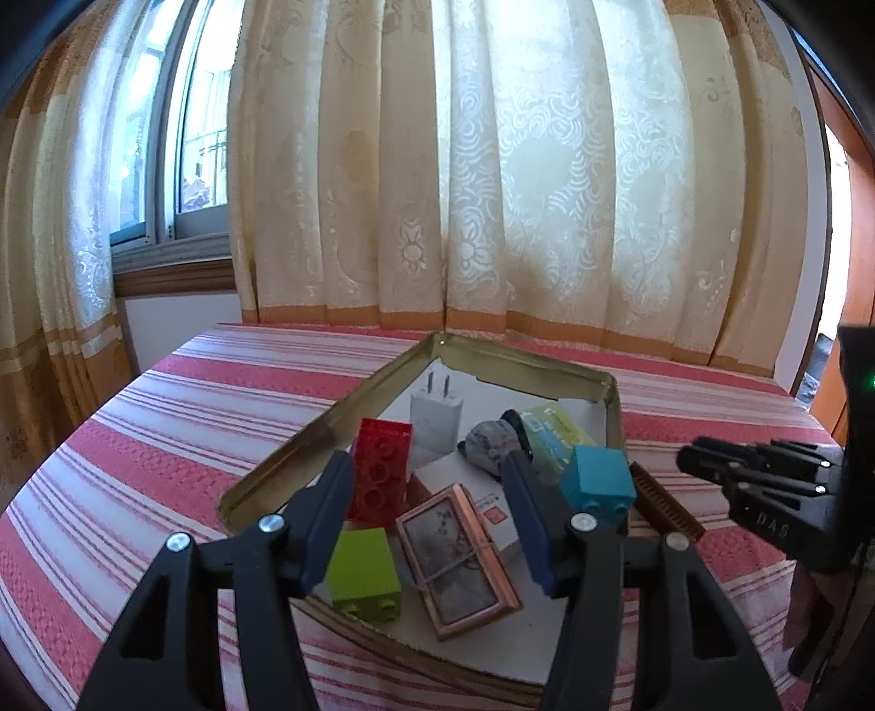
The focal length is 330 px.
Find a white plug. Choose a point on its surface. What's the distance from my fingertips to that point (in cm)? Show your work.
Where the fingertips would meet: pixel (426, 461), depth ≈ 13.1 cm
White plug: pixel (436, 413), depth ≈ 24.0 cm
Ahead = object depth - fingertip depth = 24.0 - 13.1 = 10.9 cm
Right of the fingertips ≈ 0.7 cm
Down from the fingertips ≈ -0.6 cm
Distance = √(ahead² + right² + down²) = √(10.9² + 0.7² + (-0.6)²) = 10.9 cm
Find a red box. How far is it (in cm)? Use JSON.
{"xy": [381, 450], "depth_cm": 19.0}
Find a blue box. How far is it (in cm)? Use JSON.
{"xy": [596, 484], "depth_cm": 14.3}
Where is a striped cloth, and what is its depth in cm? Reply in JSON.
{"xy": [147, 470], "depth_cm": 19.8}
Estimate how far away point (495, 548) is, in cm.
13.4
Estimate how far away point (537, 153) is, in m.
0.366
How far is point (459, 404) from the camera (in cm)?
23.6
